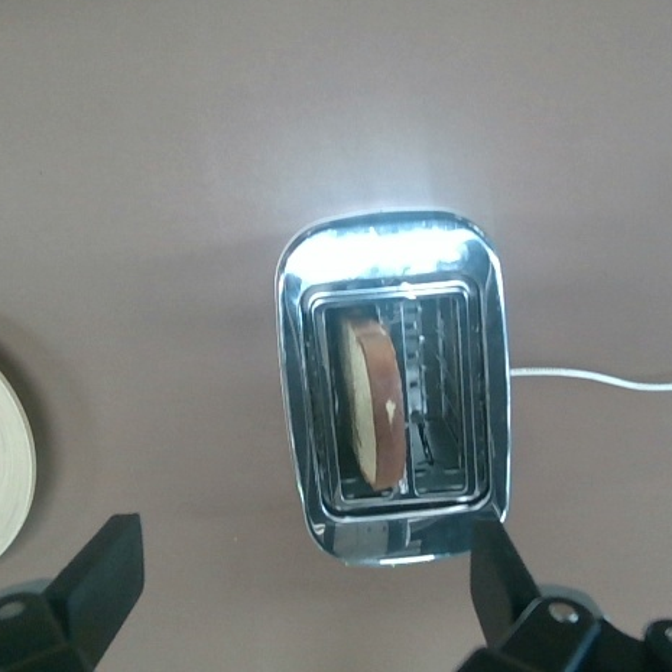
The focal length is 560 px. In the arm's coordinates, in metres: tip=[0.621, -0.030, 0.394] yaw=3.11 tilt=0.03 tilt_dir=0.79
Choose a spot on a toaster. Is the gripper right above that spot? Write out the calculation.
Toaster: pixel (395, 411)
Spot straight below the gripper: (339, 368)
Error right in the image ≈ 0.034 m
Error up in the image ≈ -0.013 m
Image right, in the arm's axes = (cos(yaw), sin(yaw)) = (cos(3.11), sin(3.11)) = (-1.000, 0.032)
Image up, in the arm's axes = (-sin(yaw), cos(yaw)) = (-0.032, -1.000)
Move = error right * image right + error up * image up = 0.034 * (-1.000, 0.032) + (-0.013) * (-0.032, -1.000) = (-0.034, 0.014) m
Target = tip + move = (0.621, -0.030) + (-0.034, 0.014) = (0.587, -0.016) m
Distance to move = sqrt((-0.034)^2 + 0.014^2) = 0.037 m
Lined up (within 0.02 m)? 0.037 >= 0.02, so no
